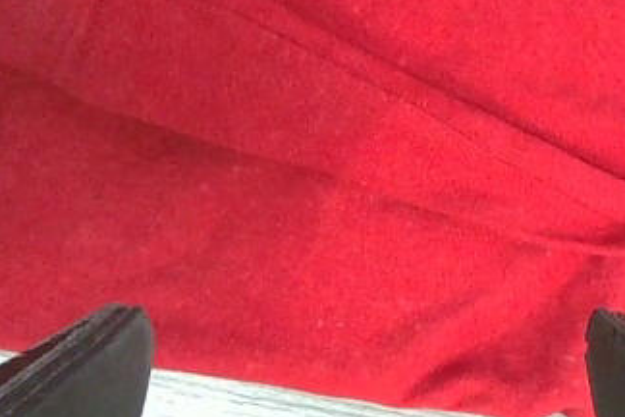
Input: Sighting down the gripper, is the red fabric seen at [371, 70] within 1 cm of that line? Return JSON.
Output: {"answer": false}
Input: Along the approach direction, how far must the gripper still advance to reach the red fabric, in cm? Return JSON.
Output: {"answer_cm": 10.7}
